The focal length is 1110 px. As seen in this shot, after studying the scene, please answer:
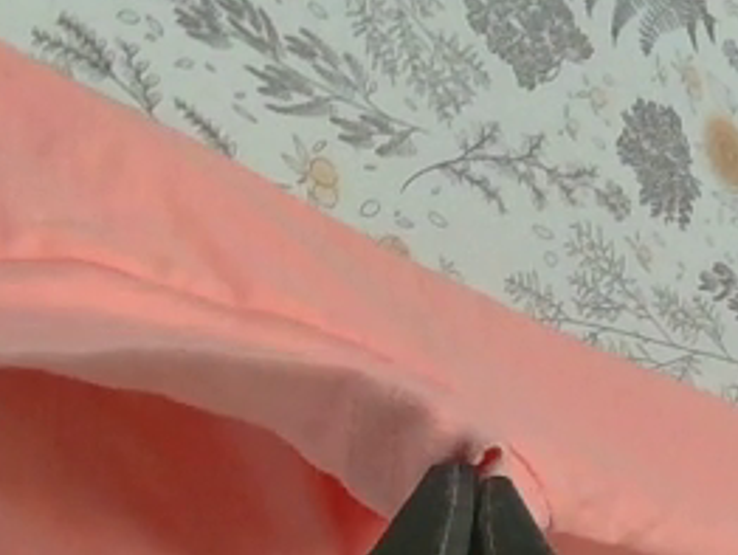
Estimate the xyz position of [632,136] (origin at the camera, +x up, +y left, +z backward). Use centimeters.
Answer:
(6.3, -11.9, -49.6)

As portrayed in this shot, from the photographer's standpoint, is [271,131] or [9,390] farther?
[271,131]

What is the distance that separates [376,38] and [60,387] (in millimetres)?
187

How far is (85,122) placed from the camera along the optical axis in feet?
1.036

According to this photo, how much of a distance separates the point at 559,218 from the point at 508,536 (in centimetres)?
34.9

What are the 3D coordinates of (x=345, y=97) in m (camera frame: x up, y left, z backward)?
(0.063, 0.007, -0.398)

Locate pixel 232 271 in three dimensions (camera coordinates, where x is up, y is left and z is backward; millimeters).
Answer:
(1, 39, -327)

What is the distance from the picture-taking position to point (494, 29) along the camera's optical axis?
45.7 centimetres

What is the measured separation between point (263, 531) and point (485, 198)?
17.3 centimetres

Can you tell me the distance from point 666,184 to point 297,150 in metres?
0.205

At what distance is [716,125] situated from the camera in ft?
1.786

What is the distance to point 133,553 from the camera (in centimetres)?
29.5

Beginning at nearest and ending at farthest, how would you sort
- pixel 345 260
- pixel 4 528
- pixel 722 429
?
pixel 4 528 < pixel 345 260 < pixel 722 429

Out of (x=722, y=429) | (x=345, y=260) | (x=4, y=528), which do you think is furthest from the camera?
(x=722, y=429)

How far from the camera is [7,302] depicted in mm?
267

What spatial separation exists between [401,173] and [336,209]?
3.5 cm

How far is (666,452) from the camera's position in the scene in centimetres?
44.3

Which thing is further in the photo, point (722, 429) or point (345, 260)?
point (722, 429)

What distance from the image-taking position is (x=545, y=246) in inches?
17.37

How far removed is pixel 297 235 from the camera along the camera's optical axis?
0.355 metres

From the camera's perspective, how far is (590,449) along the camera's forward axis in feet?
1.356
